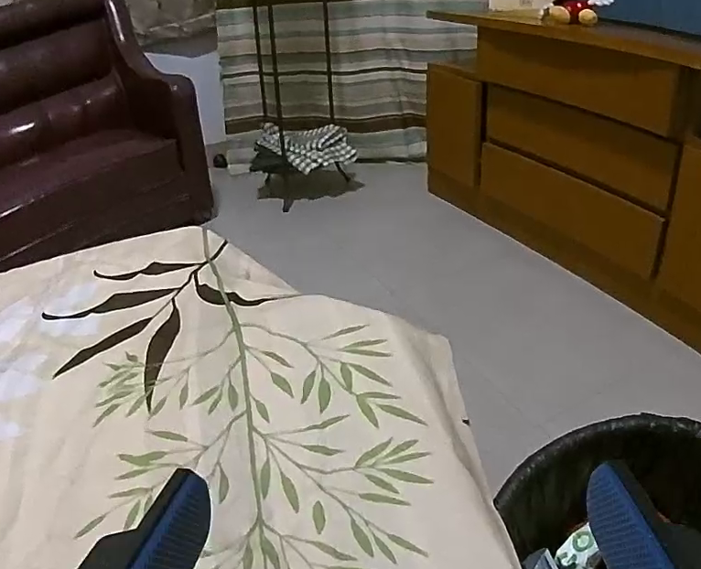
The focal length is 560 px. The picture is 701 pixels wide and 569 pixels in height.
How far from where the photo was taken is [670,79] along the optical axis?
0.984m

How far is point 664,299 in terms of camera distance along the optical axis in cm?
122.7

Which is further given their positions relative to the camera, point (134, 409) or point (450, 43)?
point (450, 43)

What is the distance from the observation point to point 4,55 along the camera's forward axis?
1772mm

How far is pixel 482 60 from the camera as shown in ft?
4.953

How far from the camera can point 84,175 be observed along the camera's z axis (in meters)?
1.625

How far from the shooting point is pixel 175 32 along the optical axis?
2.204 metres

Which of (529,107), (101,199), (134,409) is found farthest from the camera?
(101,199)

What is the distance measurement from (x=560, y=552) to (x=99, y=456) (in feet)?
1.116

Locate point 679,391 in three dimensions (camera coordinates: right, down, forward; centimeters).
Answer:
(71.9, 22.7, 106.5)

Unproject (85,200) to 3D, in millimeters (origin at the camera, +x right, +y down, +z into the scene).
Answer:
(-848, -277, 1644)

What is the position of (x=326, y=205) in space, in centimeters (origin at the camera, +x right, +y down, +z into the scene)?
(-9.0, -29.0, 204.7)

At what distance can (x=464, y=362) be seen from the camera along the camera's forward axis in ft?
4.044

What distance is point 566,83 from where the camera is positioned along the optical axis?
1266 mm

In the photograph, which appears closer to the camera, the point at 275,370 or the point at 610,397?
the point at 275,370

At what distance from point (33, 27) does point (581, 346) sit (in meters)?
2.242

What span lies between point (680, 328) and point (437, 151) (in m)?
1.039

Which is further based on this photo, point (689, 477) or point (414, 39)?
point (414, 39)

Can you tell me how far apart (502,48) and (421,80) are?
0.780 m

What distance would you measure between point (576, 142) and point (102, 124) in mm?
1703

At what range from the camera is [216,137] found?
247.7 cm

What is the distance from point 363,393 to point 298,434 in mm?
42

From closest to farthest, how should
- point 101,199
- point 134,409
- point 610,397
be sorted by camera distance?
point 134,409 → point 610,397 → point 101,199
